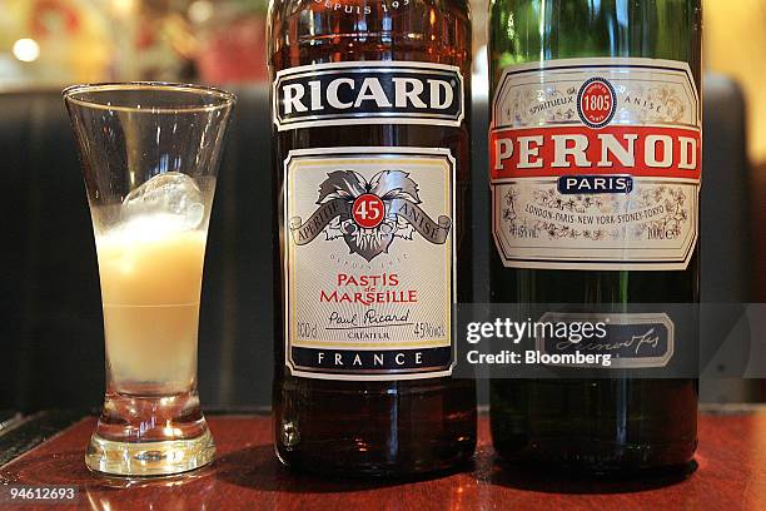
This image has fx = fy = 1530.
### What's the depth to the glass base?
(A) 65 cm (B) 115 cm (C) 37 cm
A

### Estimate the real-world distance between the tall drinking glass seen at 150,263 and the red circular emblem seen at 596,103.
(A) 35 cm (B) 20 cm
B

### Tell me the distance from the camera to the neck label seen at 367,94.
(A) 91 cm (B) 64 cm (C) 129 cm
B

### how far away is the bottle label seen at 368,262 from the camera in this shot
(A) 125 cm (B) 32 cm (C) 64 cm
C

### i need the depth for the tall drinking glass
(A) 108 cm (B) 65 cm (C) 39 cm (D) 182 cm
B

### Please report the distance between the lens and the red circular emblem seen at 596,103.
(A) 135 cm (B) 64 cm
B

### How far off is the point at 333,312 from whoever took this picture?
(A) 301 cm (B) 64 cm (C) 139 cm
B

